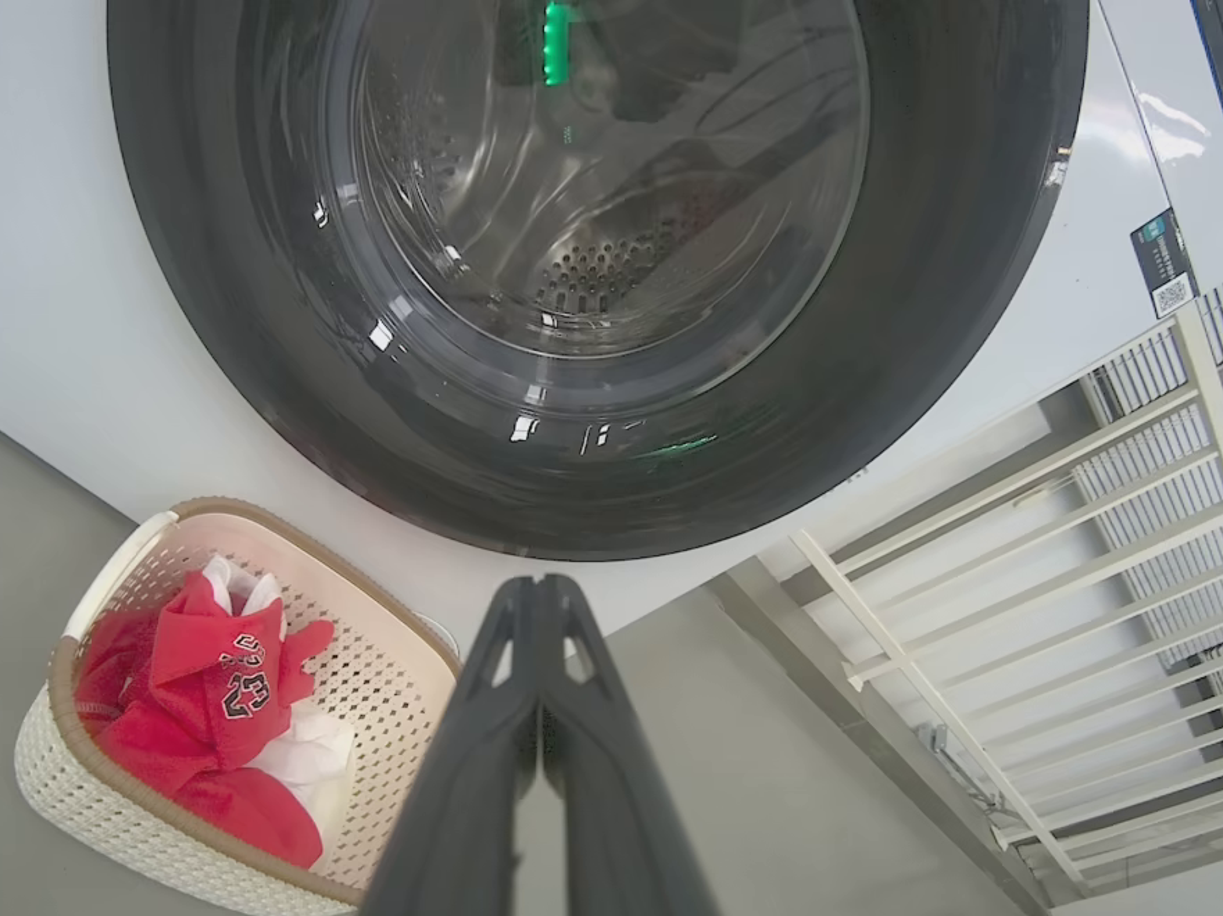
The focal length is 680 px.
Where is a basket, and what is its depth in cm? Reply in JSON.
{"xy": [385, 668], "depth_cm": 56.3}
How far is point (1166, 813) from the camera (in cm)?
163.8
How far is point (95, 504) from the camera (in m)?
0.541
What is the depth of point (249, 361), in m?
0.417
